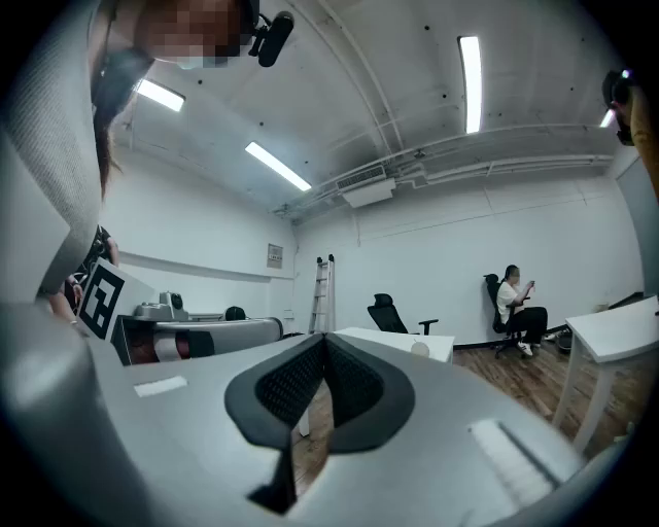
[INFO] range to the table at (396, 341): 78 cm
[INFO] depth to the spot at (299, 312): 340 cm
[INFO] the spot at (387, 237) vs the spot at (345, 237) farther: the spot at (345, 237)
[INFO] the spot at (253, 293) z distance from camera: 278 cm
[INFO] the spot at (331, 186) camera depth: 296 cm
[INFO] the spot at (261, 255) depth (from camera): 302 cm
[INFO] distance from camera to the spot at (328, 196): 300 cm
